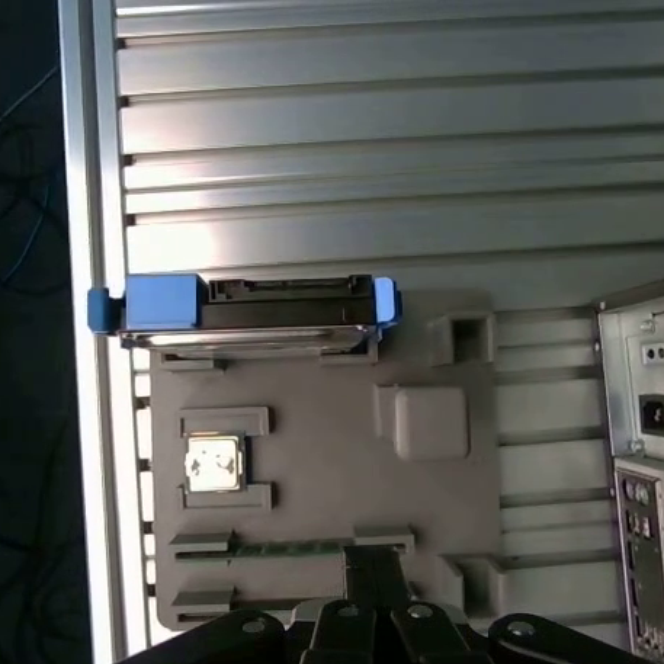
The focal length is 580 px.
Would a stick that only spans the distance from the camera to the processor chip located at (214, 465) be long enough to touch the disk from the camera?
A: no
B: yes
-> B
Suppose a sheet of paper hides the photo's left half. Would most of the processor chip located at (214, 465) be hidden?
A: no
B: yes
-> B
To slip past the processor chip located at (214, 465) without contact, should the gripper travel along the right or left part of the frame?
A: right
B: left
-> A
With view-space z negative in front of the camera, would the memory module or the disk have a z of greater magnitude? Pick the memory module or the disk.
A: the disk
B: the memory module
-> B
